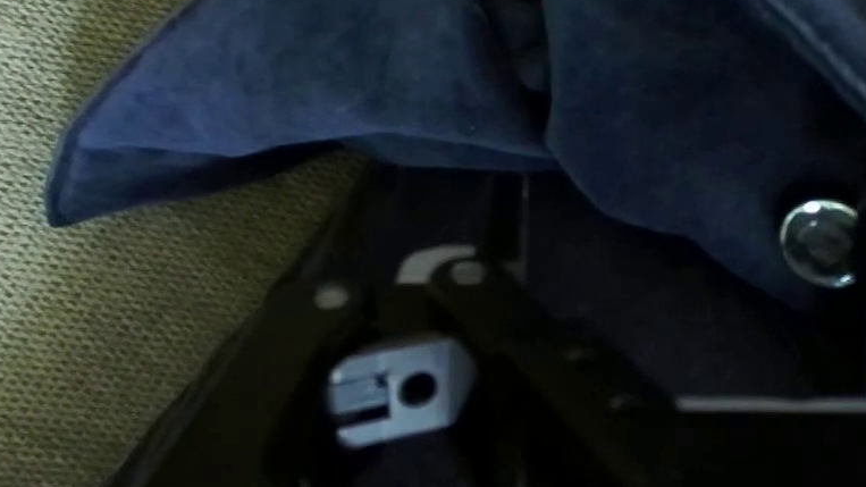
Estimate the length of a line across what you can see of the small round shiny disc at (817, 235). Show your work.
Actual size ≈ 1.9 cm
Endpoints: (816, 285), (819, 199)
Size in pixels = sqrt((819 - 816)^2 + (285 - 199)^2) = 86 px
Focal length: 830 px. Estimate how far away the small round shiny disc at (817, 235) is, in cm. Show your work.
Distance = focal length * actual size / size in pixels = 830 * 1.9 / 86 = 18.3 cm
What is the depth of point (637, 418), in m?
0.09
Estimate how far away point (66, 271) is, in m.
0.27
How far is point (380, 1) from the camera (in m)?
0.20
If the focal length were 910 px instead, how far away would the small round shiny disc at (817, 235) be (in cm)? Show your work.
Distance = focal length * actual size / size in pixels = 910 * 1.9 / 86 = 20.1 cm
